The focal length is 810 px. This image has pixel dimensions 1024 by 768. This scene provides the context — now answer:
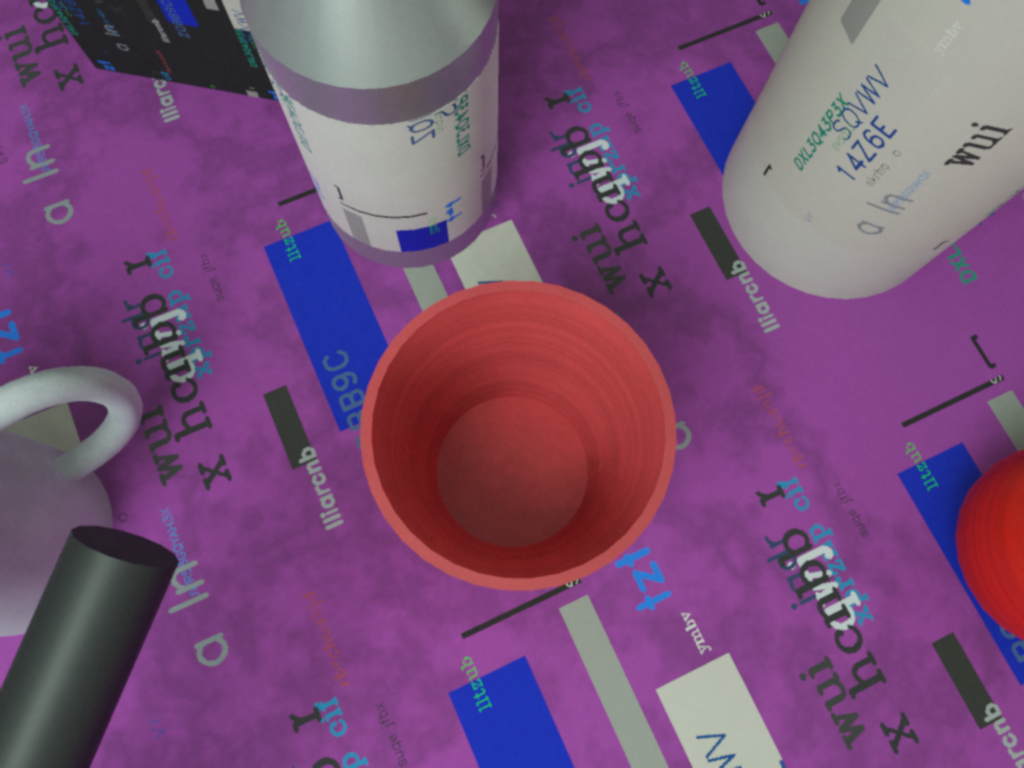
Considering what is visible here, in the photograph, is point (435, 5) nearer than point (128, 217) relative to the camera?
Yes

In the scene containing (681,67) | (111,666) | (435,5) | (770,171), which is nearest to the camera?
(111,666)

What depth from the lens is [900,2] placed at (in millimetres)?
191

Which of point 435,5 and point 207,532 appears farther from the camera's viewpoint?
point 207,532

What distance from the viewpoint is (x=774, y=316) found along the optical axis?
308 millimetres

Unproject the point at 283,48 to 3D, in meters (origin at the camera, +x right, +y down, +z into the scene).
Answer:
(-0.057, -0.083, 0.201)

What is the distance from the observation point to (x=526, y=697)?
0.27m

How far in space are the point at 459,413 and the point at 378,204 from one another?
0.255 feet

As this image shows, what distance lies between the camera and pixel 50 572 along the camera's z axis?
24.6 centimetres

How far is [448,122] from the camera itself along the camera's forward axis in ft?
0.75

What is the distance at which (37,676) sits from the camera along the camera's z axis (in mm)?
156

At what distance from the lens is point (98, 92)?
1.071 ft

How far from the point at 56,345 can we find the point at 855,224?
284 millimetres

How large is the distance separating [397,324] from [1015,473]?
0.698 ft

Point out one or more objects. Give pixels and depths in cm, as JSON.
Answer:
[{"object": "cup", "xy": [518, 435], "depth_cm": 28.9}]

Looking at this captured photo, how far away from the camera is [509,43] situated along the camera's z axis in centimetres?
33.7

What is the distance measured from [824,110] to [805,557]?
15.0cm

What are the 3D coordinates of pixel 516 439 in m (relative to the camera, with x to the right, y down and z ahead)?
(0.002, 0.020, 0.289)
